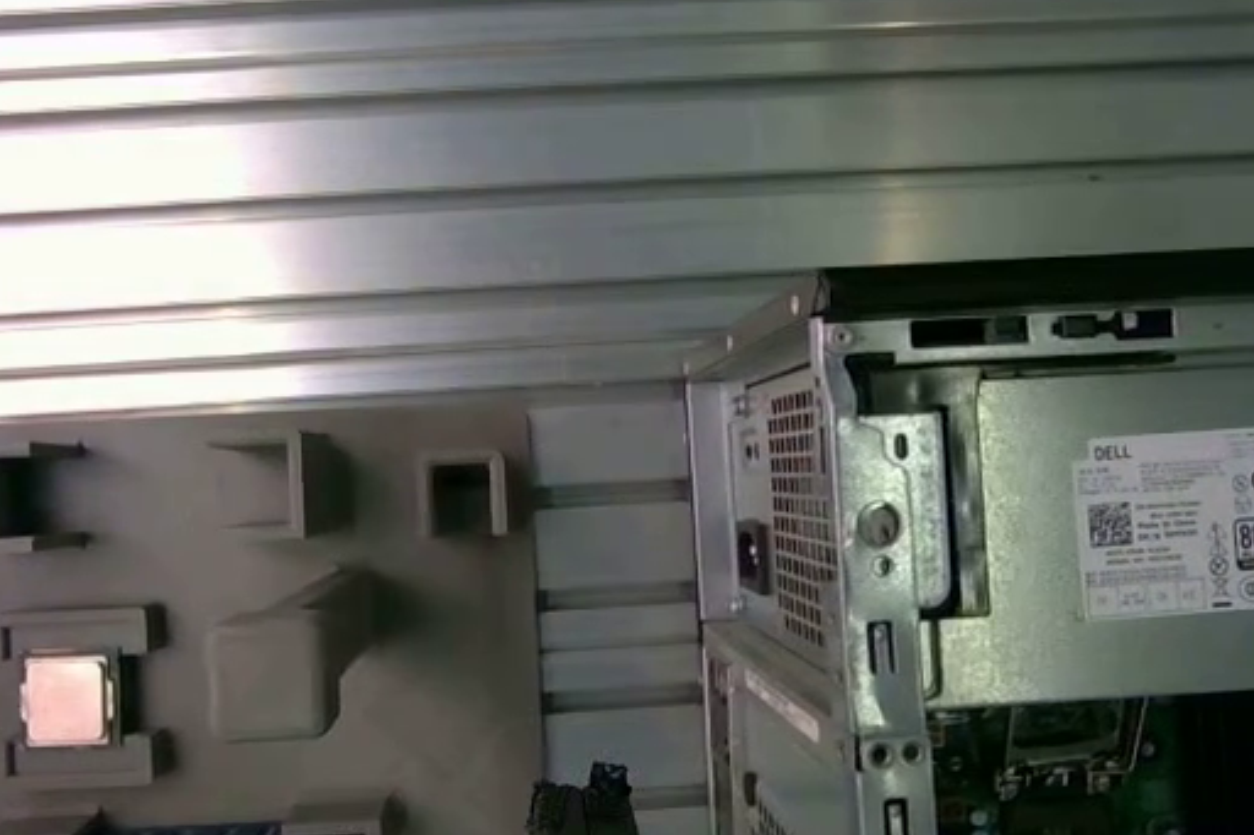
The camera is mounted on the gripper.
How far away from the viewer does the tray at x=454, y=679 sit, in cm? approximately 37.2 centimetres
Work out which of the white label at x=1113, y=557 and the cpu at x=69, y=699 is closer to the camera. the white label
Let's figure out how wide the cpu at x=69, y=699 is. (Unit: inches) approximately 1.4 inches
